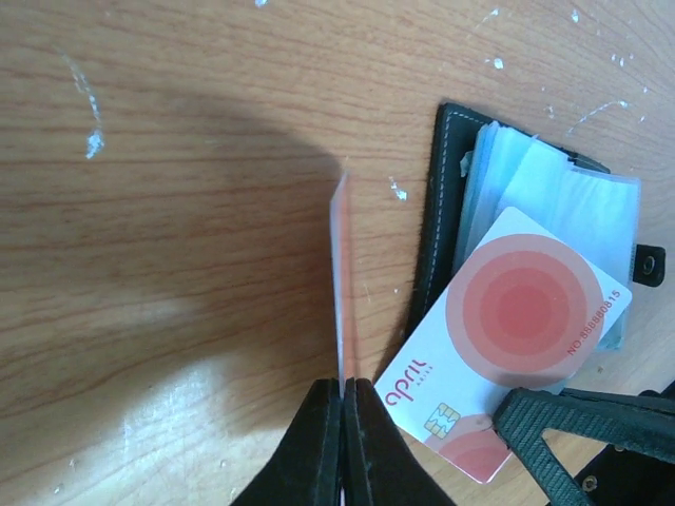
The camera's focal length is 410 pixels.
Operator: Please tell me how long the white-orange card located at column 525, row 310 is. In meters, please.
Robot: 0.084 m
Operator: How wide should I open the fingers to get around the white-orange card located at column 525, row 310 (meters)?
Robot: 0.053 m
